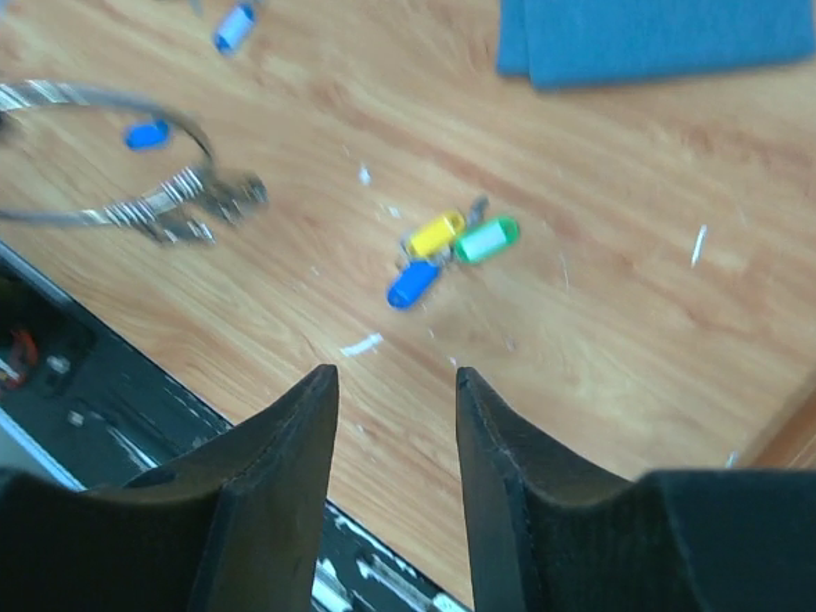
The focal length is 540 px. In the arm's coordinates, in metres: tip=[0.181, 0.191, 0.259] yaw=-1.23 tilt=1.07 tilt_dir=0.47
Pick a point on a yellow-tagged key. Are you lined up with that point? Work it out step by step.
Yellow-tagged key: at (432, 237)
Where the gripper would land if it went straight down: (489, 400)
Gap right in the image ~ -0.038 m
Gap up in the image ~ 0.121 m
Image right, in the arm's axes = (cos(yaw), sin(yaw)) = (cos(-1.23), sin(-1.23)) = (0.334, -0.942)
Image up, in the arm's axes = (-sin(yaw), cos(yaw)) = (0.942, 0.334)
Move = gap right * image right + gap up * image up = -0.038 * (0.334, -0.942) + 0.121 * (0.942, 0.334) = (0.101, 0.076) m
New position = tip + move = (0.181, 0.191) + (0.101, 0.076) = (0.282, 0.267) m
Distance to move = sqrt(0.101**2 + 0.076**2) = 0.126 m
Lined up (within 0.02 m)? 0.126 >= 0.02, so no
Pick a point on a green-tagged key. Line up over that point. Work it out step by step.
Green-tagged key: at (495, 236)
Where the gripper would land if it went straight down: (489, 400)
Gap right in the image ~ 0.008 m
Gap up in the image ~ 0.118 m
Image right, in the arm's axes = (cos(yaw), sin(yaw)) = (cos(-1.23), sin(-1.23)) = (0.334, -0.942)
Image up, in the arm's axes = (-sin(yaw), cos(yaw)) = (0.942, 0.334)
Move = gap right * image right + gap up * image up = 0.008 * (0.334, -0.942) + 0.118 * (0.942, 0.334) = (0.114, 0.032) m
New position = tip + move = (0.181, 0.191) + (0.114, 0.032) = (0.295, 0.223) m
Distance to move = sqrt(0.114**2 + 0.032**2) = 0.118 m
Lined up before the move (within 0.02 m)? 0.118 >= 0.02, so no
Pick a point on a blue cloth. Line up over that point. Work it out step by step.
Blue cloth: at (586, 32)
Where the gripper would land if it went straight down: (489, 400)
Gap right in the image ~ 0.080 m
Gap up in the image ~ 0.265 m
Image right, in the arm's axes = (cos(yaw), sin(yaw)) = (cos(-1.23), sin(-1.23)) = (0.334, -0.942)
Image up, in the arm's axes = (-sin(yaw), cos(yaw)) = (0.942, 0.334)
Move = gap right * image right + gap up * image up = 0.080 * (0.334, -0.942) + 0.265 * (0.942, 0.334) = (0.276, 0.013) m
New position = tip + move = (0.181, 0.191) + (0.276, 0.013) = (0.457, 0.204) m
Distance to move = sqrt(0.276**2 + 0.013**2) = 0.276 m
Lined up before the move (within 0.02 m)? 0.276 >= 0.02, so no
